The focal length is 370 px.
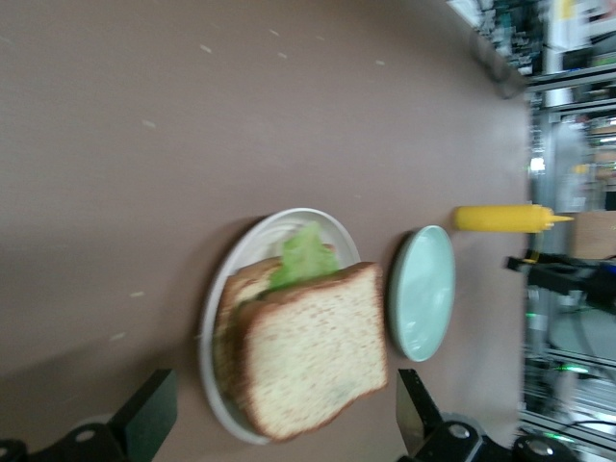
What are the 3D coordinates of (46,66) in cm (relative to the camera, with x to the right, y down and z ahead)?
(-14.1, -9.0, 19.7)

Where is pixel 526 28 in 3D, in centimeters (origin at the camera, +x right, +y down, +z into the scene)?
(60.6, -58.4, 104.3)

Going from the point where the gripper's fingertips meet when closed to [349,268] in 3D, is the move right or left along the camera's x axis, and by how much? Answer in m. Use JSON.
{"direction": "right", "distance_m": 0.046}

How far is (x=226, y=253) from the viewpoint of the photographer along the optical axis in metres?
0.296

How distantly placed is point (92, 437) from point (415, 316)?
51.2 centimetres

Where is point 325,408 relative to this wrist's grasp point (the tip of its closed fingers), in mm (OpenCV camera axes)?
(22, 78, 135)

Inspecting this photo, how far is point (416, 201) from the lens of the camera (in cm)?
56.4

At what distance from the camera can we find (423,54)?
566 mm

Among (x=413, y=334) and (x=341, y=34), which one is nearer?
(x=341, y=34)

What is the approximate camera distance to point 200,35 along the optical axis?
26.7 cm

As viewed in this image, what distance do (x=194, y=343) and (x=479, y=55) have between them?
2.709 feet

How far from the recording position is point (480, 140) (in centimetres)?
82.1

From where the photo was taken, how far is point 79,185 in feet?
0.694

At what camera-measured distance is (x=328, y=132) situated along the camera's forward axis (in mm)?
389

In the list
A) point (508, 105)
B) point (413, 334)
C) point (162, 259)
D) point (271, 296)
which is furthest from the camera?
point (508, 105)

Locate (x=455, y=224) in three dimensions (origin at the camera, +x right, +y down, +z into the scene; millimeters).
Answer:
(277, -20, 712)

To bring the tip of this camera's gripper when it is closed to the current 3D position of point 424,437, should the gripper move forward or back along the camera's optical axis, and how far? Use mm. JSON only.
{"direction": "back", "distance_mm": 52}

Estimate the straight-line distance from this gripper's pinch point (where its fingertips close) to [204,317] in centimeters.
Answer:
12.0

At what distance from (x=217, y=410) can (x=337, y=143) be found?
279 mm

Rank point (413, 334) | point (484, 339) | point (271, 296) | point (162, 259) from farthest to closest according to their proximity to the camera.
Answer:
point (484, 339) → point (413, 334) → point (271, 296) → point (162, 259)

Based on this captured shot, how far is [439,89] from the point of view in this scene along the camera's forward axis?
0.621m

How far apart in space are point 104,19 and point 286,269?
0.685ft

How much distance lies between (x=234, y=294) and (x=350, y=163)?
8.68 inches

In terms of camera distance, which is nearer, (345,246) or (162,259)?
(162,259)

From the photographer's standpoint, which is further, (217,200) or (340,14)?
(340,14)

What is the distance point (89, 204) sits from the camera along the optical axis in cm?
21.6

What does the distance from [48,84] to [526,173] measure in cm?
137.3
